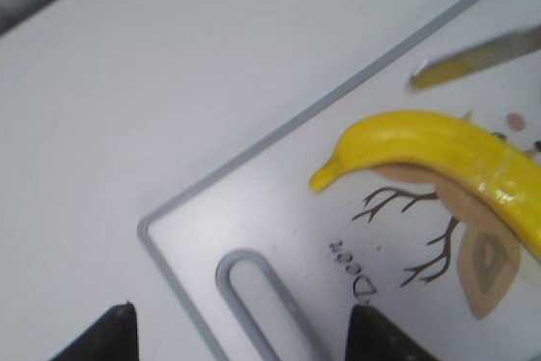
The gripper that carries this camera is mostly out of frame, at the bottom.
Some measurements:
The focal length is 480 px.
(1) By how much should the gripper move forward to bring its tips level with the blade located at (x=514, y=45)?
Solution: 9.5 in
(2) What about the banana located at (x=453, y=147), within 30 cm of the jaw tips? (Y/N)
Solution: Y
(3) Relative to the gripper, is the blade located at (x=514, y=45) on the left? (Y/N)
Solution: N
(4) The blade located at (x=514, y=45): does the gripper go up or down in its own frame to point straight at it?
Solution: up
